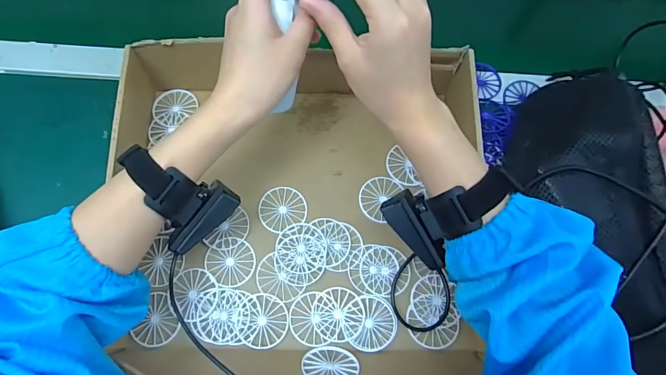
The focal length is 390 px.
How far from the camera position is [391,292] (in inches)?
15.21

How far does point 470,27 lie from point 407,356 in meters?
0.884

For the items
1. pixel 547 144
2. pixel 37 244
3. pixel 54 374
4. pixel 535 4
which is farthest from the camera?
pixel 535 4

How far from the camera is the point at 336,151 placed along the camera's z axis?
17.55 inches

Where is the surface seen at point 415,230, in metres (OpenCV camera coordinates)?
(0.068, 0.038, 0.342)

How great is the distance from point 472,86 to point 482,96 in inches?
4.14

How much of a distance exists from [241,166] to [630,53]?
469 millimetres

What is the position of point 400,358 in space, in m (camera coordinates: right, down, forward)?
(0.066, 0.171, 0.392)

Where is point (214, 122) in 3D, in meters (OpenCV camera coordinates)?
(-0.090, -0.049, 0.292)

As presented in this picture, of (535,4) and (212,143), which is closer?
(212,143)

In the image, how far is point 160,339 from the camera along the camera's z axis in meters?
0.357

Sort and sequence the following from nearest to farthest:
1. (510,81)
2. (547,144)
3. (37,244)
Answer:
(37,244) → (547,144) → (510,81)

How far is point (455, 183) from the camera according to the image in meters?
0.302

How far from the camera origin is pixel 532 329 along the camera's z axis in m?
0.272

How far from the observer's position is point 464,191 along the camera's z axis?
299 mm

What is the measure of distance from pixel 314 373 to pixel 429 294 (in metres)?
0.137

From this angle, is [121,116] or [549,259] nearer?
[549,259]

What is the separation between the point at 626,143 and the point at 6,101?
66.1cm

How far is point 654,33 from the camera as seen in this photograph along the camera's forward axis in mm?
479

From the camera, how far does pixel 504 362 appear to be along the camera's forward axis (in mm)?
272

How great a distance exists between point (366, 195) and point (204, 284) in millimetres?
190

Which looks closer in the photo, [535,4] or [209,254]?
[209,254]

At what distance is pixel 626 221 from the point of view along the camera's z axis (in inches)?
15.51
